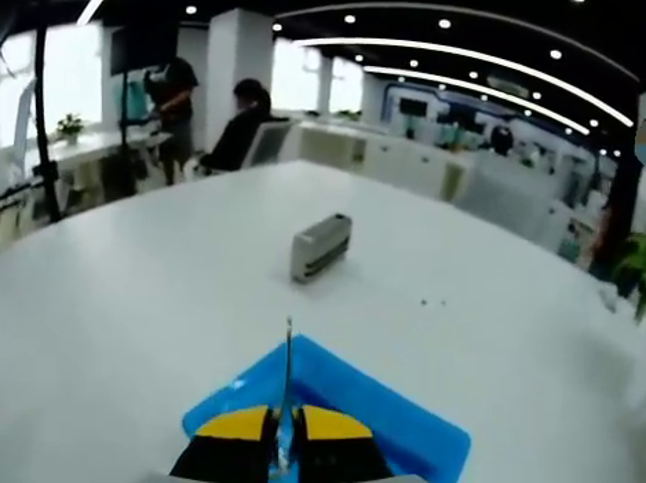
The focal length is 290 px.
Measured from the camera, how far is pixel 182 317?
11.58 inches

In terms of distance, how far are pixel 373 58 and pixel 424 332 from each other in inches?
226.77

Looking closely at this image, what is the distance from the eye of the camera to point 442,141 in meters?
4.35

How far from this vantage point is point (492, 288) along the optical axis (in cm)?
44.9

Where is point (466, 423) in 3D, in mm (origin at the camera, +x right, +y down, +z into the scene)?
(146, 169, 217)

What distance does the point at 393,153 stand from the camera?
2341mm

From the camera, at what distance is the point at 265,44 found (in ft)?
9.96

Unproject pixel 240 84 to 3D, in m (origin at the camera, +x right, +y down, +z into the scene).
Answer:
(-0.435, -0.903, 1.439)

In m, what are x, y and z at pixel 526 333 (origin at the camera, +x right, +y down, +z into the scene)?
(0.315, 0.128, 0.347)

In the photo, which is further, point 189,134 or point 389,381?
point 189,134

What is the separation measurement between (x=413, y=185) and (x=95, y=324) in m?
2.37

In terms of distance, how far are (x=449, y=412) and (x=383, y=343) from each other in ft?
0.36

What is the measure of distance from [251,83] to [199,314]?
1.52 meters

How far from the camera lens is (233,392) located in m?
0.18

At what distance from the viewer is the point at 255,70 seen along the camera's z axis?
122.66 inches

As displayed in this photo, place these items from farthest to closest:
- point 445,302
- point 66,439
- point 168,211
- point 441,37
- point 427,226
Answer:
point 441,37
point 427,226
point 168,211
point 445,302
point 66,439

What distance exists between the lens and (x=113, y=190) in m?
2.06

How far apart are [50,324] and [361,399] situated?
36.1cm

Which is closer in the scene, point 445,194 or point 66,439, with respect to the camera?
point 66,439

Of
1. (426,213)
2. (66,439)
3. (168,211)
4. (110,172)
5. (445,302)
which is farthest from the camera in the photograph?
(110,172)

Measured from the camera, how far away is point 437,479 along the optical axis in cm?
15.2

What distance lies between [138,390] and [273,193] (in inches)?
22.66

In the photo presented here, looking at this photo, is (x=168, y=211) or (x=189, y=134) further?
(x=189, y=134)
